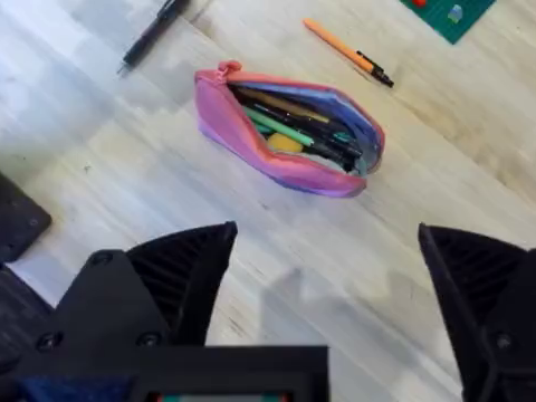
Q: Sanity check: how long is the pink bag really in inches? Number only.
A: 8.6
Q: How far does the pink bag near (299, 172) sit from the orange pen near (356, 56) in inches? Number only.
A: 7.7
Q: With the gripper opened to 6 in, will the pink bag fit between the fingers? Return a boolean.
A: True
